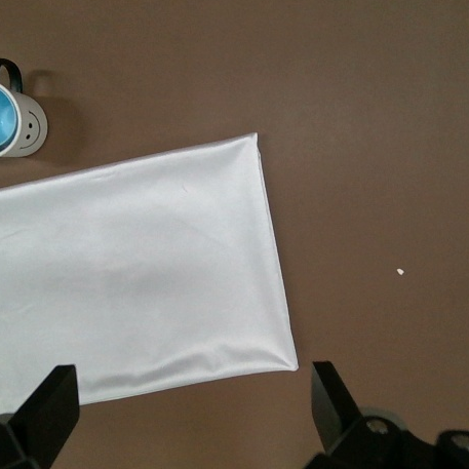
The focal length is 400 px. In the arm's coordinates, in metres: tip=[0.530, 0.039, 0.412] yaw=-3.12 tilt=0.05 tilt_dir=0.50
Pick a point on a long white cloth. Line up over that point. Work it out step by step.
Long white cloth: pixel (131, 271)
Going straight down, the gripper lands at: (224, 226)
Gap right in the picture ≈ -0.136 m
Gap up in the picture ≈ -0.067 m
Picture right, in the arm's axes = (cos(yaw), sin(yaw)) = (cos(-3.12), sin(-3.12)) = (-1.000, -0.022)
Picture up, in the arm's axes = (-sin(yaw), cos(yaw)) = (0.022, -1.000)
Move = gap right * picture right + gap up * picture up = -0.136 * (-1.000, -0.022) + (-0.067) * (0.022, -1.000) = (0.135, 0.070) m
Goal = tip + move = (0.530, 0.039) + (0.135, 0.070) = (0.665, 0.109) m
Length of the move = sqrt(0.135^2 + 0.070^2) = 0.152 m
Lined up to begin with (within 0.02 m)? 0.152 >= 0.02, so no
